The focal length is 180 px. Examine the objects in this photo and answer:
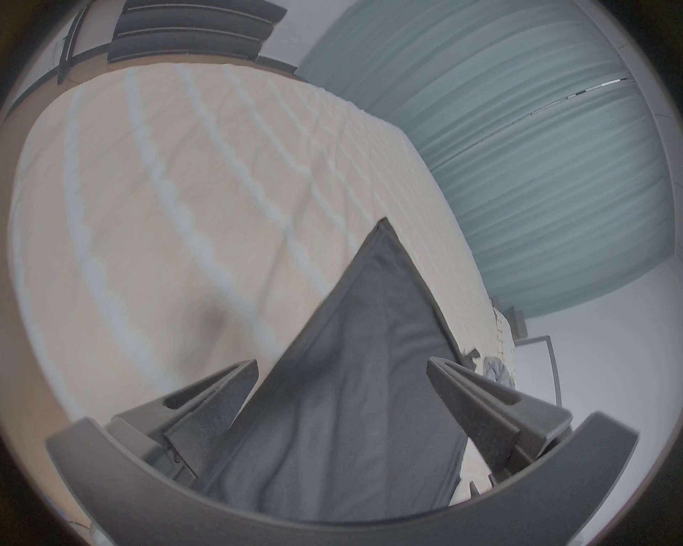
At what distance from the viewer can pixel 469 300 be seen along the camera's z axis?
2.034 feet

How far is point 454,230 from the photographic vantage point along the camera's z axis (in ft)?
2.706

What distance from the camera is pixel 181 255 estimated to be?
106 mm

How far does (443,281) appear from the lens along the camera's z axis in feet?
1.462

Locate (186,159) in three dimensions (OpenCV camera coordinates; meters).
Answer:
(-0.140, -0.103, 0.120)

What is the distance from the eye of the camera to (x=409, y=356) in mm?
244

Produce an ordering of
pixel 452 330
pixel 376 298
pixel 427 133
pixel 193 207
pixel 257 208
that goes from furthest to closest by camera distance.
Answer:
pixel 427 133
pixel 452 330
pixel 376 298
pixel 257 208
pixel 193 207

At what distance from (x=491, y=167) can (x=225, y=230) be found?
160.5cm

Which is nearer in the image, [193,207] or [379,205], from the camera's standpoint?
[193,207]

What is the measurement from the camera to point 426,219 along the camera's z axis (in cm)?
50.8

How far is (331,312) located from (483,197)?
154.7 centimetres

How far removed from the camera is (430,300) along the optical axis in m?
0.341

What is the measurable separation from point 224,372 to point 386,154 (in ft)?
1.983

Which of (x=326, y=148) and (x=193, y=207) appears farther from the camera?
(x=326, y=148)

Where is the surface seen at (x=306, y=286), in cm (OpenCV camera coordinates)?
(-3.2, 1.2, 17.2)

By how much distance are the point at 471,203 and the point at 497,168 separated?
32.9 cm

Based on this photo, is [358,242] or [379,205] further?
[379,205]

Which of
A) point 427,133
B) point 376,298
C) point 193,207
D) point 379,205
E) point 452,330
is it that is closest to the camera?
point 193,207

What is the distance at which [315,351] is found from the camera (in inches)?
6.09

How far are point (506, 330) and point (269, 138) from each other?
1757 millimetres

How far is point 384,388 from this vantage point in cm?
19.4

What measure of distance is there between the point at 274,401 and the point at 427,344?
0.263m

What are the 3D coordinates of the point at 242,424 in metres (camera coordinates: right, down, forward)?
(-0.069, 0.107, 0.097)
